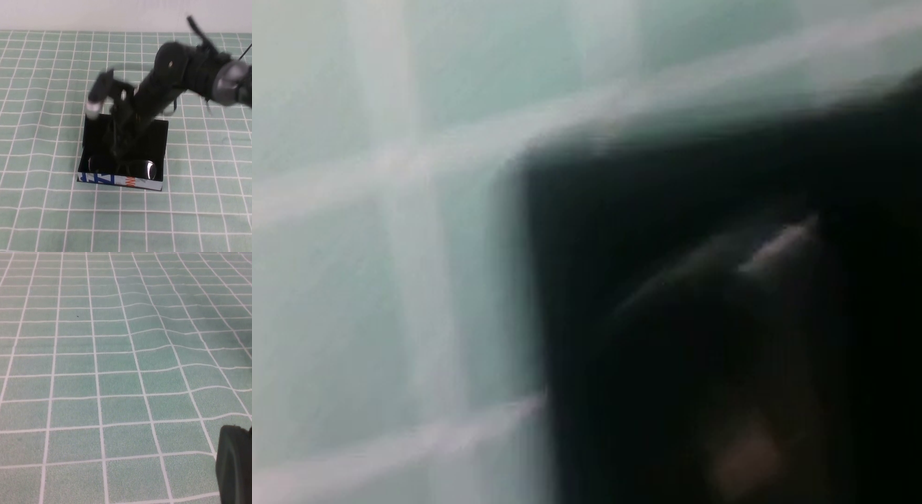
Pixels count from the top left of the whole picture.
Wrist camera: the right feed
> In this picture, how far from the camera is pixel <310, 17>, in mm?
206 mm
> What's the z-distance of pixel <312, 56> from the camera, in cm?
20.6 cm
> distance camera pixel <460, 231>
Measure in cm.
20.2 cm
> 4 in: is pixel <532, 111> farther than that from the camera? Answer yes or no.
yes
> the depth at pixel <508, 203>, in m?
0.201 m
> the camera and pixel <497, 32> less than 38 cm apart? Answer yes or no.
yes
